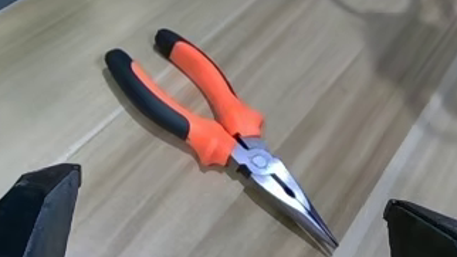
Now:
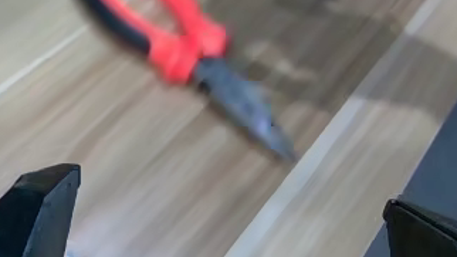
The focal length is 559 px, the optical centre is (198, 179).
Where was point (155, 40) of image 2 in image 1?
[191, 120]
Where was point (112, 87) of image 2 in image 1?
[150, 172]
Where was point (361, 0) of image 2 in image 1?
[385, 73]
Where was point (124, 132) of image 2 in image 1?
[164, 220]
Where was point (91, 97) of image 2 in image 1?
[129, 183]
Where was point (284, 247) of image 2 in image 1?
out of view
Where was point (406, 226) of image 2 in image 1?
on the gripper
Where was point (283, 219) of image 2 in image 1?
out of view
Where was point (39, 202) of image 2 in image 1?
on the gripper
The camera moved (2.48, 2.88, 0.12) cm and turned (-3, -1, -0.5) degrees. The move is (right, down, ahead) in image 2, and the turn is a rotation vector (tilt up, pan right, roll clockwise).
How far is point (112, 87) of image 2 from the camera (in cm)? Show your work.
Match in image 1: (150, 172)
Lens distortion: small
Corrected for the turn = (150, 172) rotated by (3, 1, 0.5) degrees = (160, 142)
Shift in y = 142 - 87 = 55 px
Pixels from centre = 142 - 179 = -37 px
Depth = (focal length * move down - pixels from centre * move ahead) / shift = (559 * 2.88 - (-37) * 0.12) / 55 = (1609.92 - (-4.44)) / 55 = 1614.36 / 55 = 29.4 cm
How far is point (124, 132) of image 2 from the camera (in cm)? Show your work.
Match in image 1: (164, 220)
Lens distortion: small
Corrected for the turn = (164, 220) rotated by (3, 1, 0.5) degrees = (174, 190)
Shift in y = 190 - 132 = 58 px
Pixels from centre = 190 - 179 = 11 px
Depth = (focal length * move down - pixels from centre * move ahead) / shift = (559 * 2.88 - 11 * 0.12) / 58 = (1609.92 - 1.32) / 58 = 1608.6 / 58 = 27.7 cm
